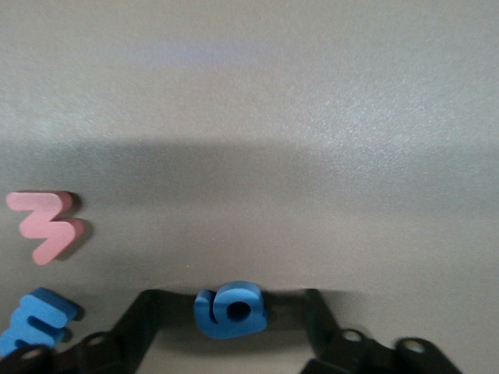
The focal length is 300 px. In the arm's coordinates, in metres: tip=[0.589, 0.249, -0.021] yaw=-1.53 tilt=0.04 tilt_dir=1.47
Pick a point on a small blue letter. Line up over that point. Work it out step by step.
Small blue letter: pixel (231, 311)
Spot straight below the gripper: (231, 297)
Offset right in the picture ≈ 0.002 m
Offset up in the picture ≈ 0.002 m
Picture right, in the arm's axes = (cos(yaw), sin(yaw)) = (cos(-1.53), sin(-1.53)) = (0.041, -0.999)
Picture up, in the arm's axes = (-sin(yaw), cos(yaw)) = (0.999, 0.041)
Move = offset right * picture right + offset up * picture up = 0.002 * (0.041, -0.999) + 0.002 * (0.999, 0.041) = (0.002, -0.002) m
Goal = tip + move = (0.589, 0.249) + (0.002, -0.002) = (0.591, 0.247) m
Length of the move = sqrt(0.002^2 + (-0.002)^2) = 0.003 m
Already lined up (within 0.02 m)? 0.003 < 0.02, so yes
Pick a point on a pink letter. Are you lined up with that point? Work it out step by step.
Pink letter: pixel (47, 224)
Spot straight below the gripper: (231, 297)
Offset right in the picture ≈ -0.082 m
Offset up in the picture ≈ 0.046 m
Picture right, in the arm's axes = (cos(yaw), sin(yaw)) = (cos(-1.53), sin(-1.53)) = (0.041, -0.999)
Picture up, in the arm's axes = (-sin(yaw), cos(yaw)) = (0.999, 0.041)
Move = offset right * picture right + offset up * picture up = -0.082 * (0.041, -0.999) + 0.046 * (0.999, 0.041) = (0.043, 0.084) m
Goal = tip + move = (0.589, 0.249) + (0.043, 0.084) = (0.632, 0.333) m
Length of the move = sqrt(0.043^2 + 0.084^2) = 0.094 m
Lined up (within 0.02 m)? 0.094 >= 0.02, so no
